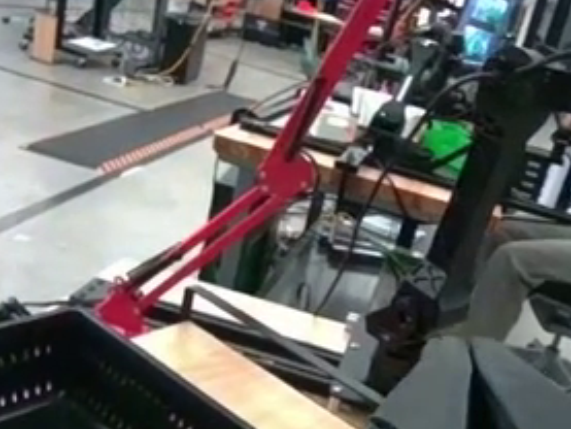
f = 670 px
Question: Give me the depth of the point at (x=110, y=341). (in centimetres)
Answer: Roughly 41.6 cm.

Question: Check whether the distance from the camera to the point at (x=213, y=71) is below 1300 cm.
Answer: Yep.

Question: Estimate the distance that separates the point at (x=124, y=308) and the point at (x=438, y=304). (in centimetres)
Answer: About 32.6 cm.

